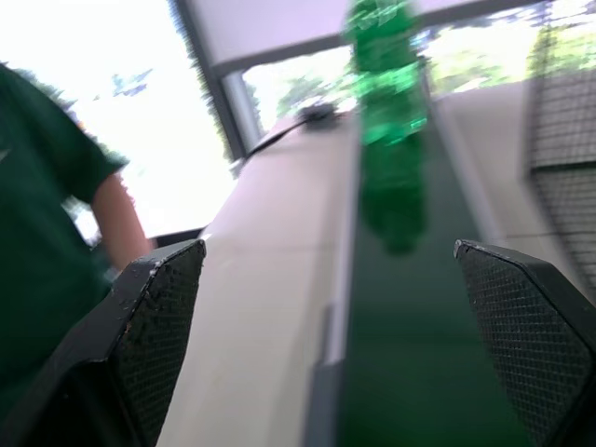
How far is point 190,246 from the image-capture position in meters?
0.09

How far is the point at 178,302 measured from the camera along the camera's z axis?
0.264ft

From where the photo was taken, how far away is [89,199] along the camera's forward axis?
569 mm

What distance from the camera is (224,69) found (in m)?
0.91

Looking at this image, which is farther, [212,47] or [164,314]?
[212,47]

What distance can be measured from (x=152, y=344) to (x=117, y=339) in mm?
11

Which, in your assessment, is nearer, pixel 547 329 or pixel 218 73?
pixel 547 329

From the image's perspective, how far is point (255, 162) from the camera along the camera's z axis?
1.949 feet

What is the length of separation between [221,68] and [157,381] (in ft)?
3.14

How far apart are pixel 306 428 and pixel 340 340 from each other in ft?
0.16

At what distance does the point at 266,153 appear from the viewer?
60.7 cm

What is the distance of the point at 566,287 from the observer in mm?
68

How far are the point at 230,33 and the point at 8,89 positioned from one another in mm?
513

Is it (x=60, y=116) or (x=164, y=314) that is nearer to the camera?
(x=164, y=314)

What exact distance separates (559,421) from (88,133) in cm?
64.4

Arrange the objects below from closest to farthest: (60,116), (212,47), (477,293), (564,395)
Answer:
1. (564,395)
2. (477,293)
3. (60,116)
4. (212,47)

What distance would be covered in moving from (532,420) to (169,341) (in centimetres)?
7.3

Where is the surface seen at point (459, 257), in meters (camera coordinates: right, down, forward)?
(0.046, 0.009, 0.104)

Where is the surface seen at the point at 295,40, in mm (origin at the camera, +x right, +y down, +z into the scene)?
(-5, -392, 774)

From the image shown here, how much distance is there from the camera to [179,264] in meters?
0.08

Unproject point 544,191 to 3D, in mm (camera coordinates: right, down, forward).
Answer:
(219, -30, 323)

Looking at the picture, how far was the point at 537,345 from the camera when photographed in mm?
68

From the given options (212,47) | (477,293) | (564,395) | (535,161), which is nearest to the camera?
(564,395)
